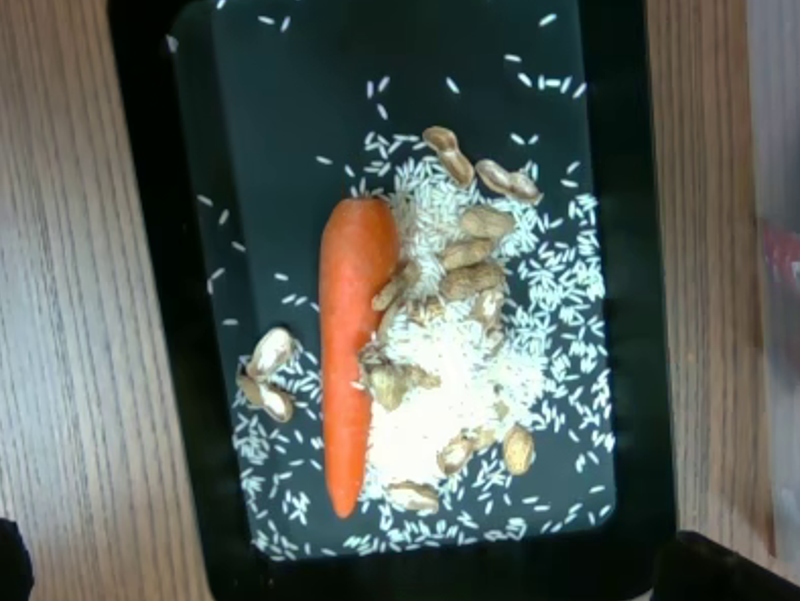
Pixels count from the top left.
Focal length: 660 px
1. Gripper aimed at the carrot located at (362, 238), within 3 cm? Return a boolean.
True
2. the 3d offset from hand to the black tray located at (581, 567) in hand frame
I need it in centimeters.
Right 10.7 cm, down 15.5 cm and forward 14.7 cm
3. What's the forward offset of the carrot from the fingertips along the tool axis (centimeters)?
About 17.3 cm
